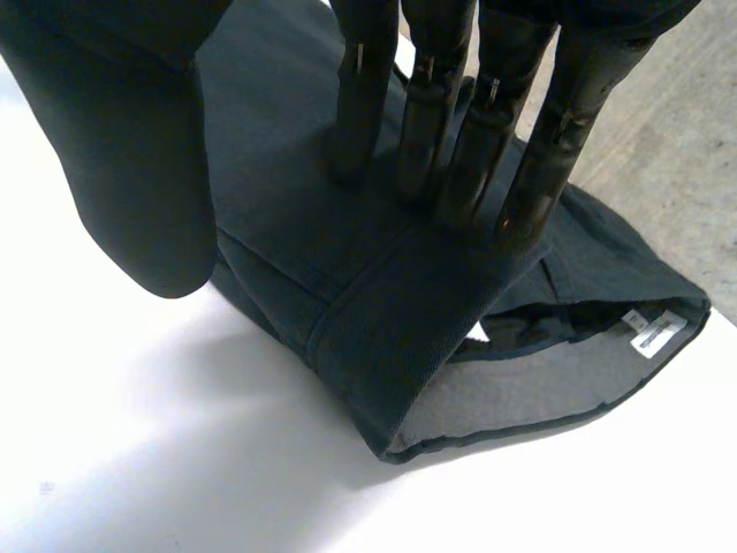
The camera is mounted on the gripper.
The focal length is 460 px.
Prompt: Tell me the distance from the viewpoint to the spot at (627, 423).
Response: About 0.250 metres

Prompt: hey which is further back, the spot at (688, 150) or the spot at (714, 355)
Response: The spot at (688, 150)

Prompt: how far is the spot at (723, 153) from the spot at (714, 478) in real life
Response: About 0.495 metres

Prompt: The spot at (639, 180) or the spot at (714, 478), farther from camera?
Response: The spot at (639, 180)

Prompt: Where along the depth axis is the spot at (723, 153), counting from the camera?
Response: About 0.578 metres

Prompt: Tell me the distance between the camera and the spot at (690, 478).
Response: About 0.246 metres

Prompt: Tell me how far it is between the spot at (627, 423) and the spot at (639, 180).
Response: About 0.517 metres

Prompt: How far do you reckon the spot at (690, 478) is from the spot at (714, 355)?
Response: About 0.236 metres

